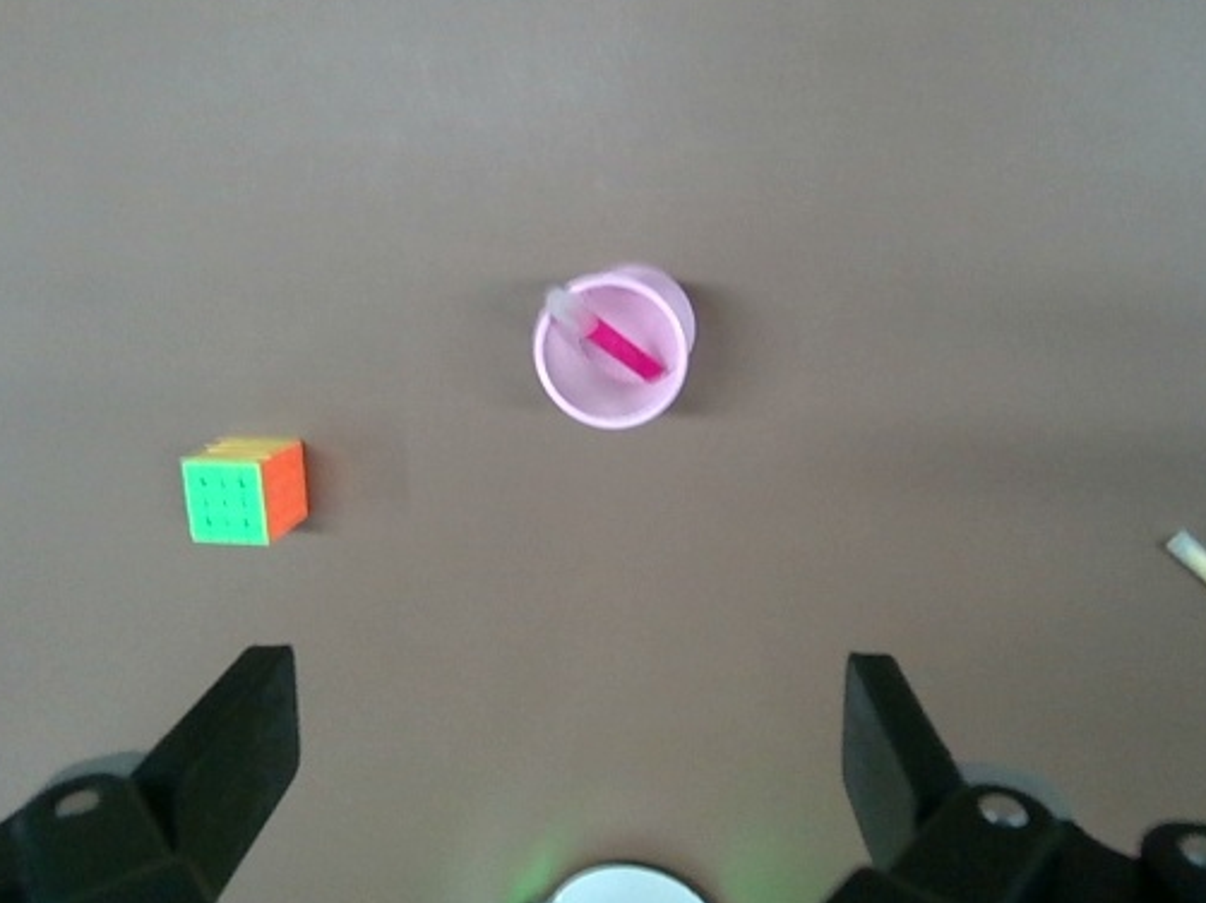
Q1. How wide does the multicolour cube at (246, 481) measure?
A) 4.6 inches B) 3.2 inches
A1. B) 3.2 inches

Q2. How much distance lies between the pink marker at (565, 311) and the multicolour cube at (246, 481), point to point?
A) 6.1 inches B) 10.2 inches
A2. B) 10.2 inches

